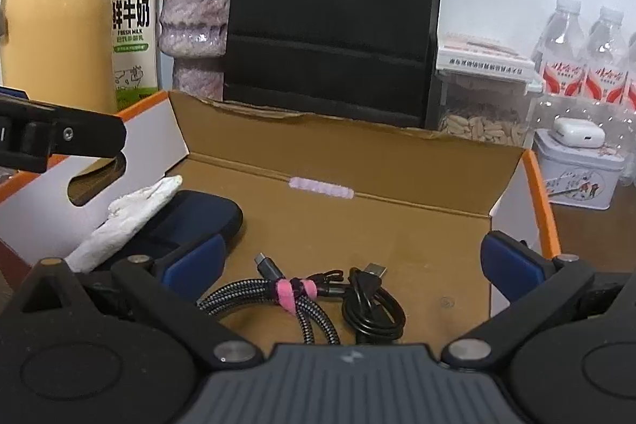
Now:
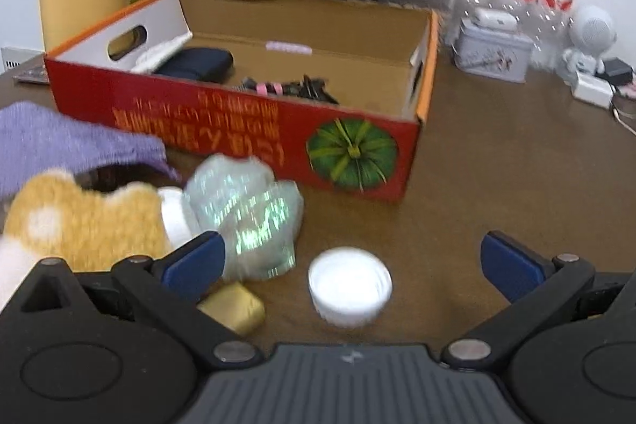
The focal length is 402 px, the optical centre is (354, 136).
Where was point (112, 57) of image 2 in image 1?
[74, 202]
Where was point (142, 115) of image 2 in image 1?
hidden
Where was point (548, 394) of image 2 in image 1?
on the gripper
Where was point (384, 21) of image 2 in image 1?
[458, 159]
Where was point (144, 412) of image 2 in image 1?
on the gripper
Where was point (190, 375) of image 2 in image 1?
on the gripper
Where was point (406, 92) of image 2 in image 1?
hidden
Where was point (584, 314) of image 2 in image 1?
on the gripper
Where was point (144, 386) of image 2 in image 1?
on the gripper
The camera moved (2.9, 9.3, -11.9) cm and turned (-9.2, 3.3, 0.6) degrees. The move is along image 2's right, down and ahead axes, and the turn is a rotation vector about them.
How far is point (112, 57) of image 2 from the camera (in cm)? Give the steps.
Match in image 1: (74, 202)
Lens distortion: too large to triangulate
Depth ≈ 35.7 cm
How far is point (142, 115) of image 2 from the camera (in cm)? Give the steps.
Match in image 1: hidden, so can't triangulate
Depth ≈ 27.5 cm
